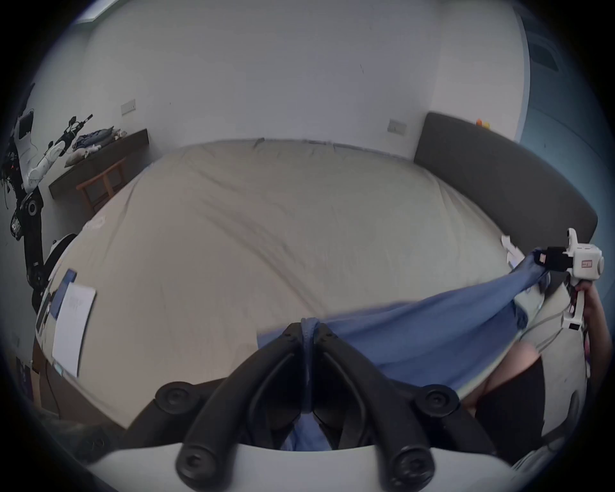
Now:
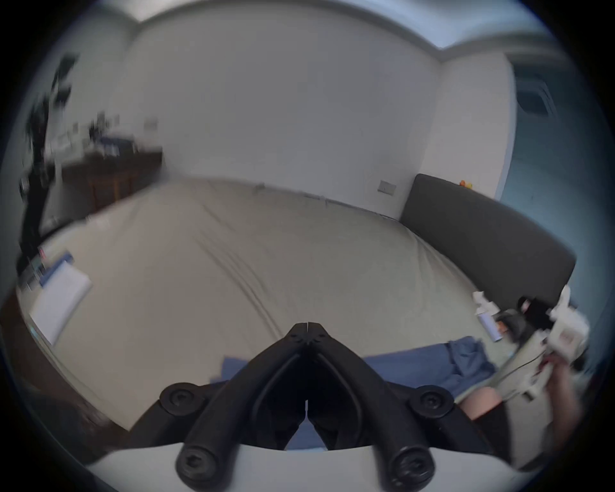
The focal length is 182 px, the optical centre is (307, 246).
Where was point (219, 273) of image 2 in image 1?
[231, 243]
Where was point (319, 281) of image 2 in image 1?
[345, 233]
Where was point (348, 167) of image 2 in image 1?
[352, 108]
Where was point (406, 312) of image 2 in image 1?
[440, 261]
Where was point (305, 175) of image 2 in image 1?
[307, 121]
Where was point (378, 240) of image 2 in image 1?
[397, 182]
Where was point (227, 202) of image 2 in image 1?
[227, 163]
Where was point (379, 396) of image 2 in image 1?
on the gripper
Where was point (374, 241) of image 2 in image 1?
[393, 183]
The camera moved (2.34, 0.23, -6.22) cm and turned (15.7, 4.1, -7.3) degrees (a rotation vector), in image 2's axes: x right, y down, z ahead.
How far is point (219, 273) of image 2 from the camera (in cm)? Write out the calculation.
In image 1: (231, 243)
Lens distortion: too large to triangulate
Estimated depth ≈ 40.3 cm
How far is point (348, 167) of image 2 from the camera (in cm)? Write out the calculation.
In image 1: (352, 108)
Lens distortion: too large to triangulate
Estimated depth ≈ 137.9 cm
